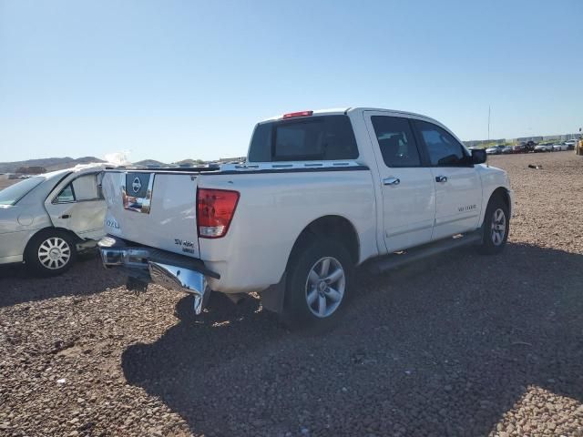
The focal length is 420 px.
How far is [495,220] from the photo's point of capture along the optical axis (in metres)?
6.21

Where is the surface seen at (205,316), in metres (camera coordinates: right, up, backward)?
(-0.89, -1.02, -4.37)

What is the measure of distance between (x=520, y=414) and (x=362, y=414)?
96 cm

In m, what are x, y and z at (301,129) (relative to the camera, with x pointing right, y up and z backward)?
(0.11, 1.01, -4.82)

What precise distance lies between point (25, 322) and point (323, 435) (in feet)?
11.5

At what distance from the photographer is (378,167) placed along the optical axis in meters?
4.29

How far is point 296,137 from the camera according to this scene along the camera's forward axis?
4.86 meters

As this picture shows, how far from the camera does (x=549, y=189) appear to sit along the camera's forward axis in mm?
14422

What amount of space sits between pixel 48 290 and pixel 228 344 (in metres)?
3.08

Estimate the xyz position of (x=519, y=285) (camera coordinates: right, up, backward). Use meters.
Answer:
(2.64, -0.77, -4.87)

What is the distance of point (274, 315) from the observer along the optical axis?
4.29m

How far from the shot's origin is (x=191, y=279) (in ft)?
9.98

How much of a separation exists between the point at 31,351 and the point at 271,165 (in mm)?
2821

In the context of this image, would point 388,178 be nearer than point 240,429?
No

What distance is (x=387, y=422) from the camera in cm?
254

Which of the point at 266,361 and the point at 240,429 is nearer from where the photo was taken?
the point at 240,429

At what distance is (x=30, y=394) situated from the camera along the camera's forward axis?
3.03 metres

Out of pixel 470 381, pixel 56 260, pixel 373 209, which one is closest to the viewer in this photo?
pixel 470 381

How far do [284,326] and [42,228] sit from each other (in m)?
4.06

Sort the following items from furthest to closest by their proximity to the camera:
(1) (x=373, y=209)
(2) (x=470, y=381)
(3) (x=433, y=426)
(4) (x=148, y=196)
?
(1) (x=373, y=209)
(4) (x=148, y=196)
(2) (x=470, y=381)
(3) (x=433, y=426)

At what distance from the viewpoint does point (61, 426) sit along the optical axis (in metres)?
2.64

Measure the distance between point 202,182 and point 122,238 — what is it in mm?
1400

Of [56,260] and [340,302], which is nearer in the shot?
[340,302]
